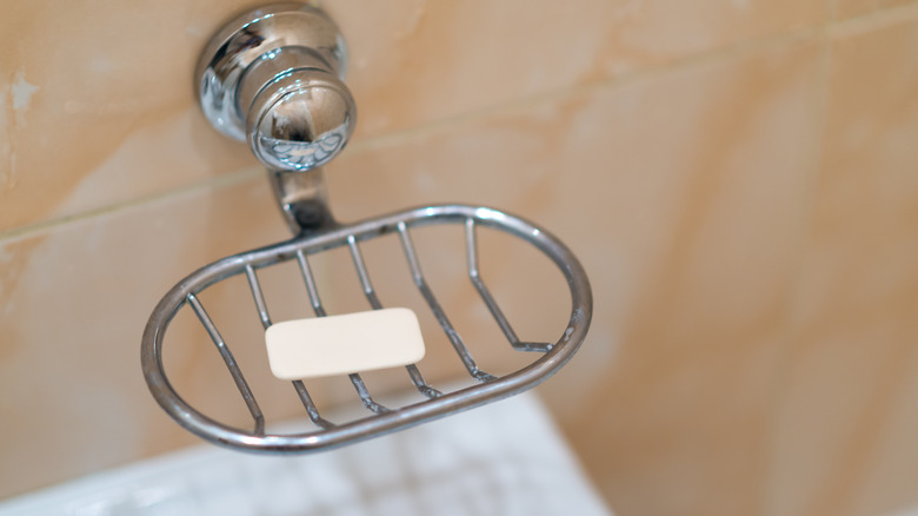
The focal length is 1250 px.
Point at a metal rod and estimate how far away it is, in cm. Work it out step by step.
Position in the image: (323, 313)
Endpoints: (297, 251), (376, 412)
Span in pixels = sqrt((376 - 297)^2 + (412 - 251)^2) = 179 px
Physical span ≈ 5.7 cm
Depth = focal length * physical span / span in pixels = 1250 * 5.7 / 179 = 39.8 cm
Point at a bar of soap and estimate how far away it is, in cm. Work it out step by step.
Position in the image: (344, 343)
Endpoints: (267, 352), (420, 335)
Span in pixels = sqrt((420 - 267)^2 + (352 - 335)^2) = 154 px
Physical span ≈ 4.6 cm
Depth = focal length * physical span / span in pixels = 1250 * 4.6 / 154 = 37.3 cm
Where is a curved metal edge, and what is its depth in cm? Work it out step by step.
Position in the image: (392, 417)
Endpoints: (145, 378), (590, 293)
Span in pixels = sqrt((590 - 145)^2 + (378 - 293)^2) = 453 px
Physical span ≈ 13.0 cm
Depth = focal length * physical span / span in pixels = 1250 * 13.0 / 453 = 35.9 cm
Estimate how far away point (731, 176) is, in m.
0.501
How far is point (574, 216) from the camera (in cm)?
48.8
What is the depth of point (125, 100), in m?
0.389
